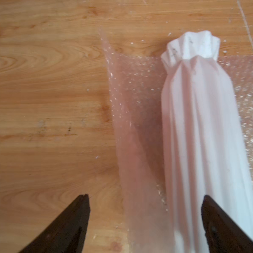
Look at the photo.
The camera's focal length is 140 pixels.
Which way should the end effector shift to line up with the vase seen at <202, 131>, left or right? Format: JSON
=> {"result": "right"}
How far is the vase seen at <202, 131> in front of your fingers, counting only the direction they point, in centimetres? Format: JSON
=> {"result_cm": 4}
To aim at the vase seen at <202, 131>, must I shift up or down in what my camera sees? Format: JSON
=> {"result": "up"}
